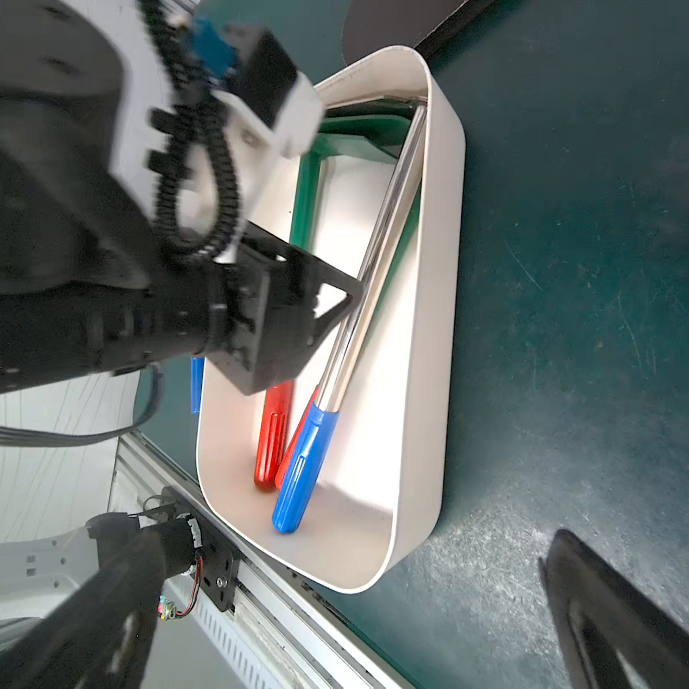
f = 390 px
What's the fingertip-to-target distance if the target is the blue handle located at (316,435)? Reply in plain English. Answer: From the end effector fingertips to the blue handle located at (316,435) it is 23.8 cm.
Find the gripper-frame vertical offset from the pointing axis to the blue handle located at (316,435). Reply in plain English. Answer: The up/down offset of the blue handle located at (316,435) from the tool axis, in the gripper frame, is 13.0 cm down.
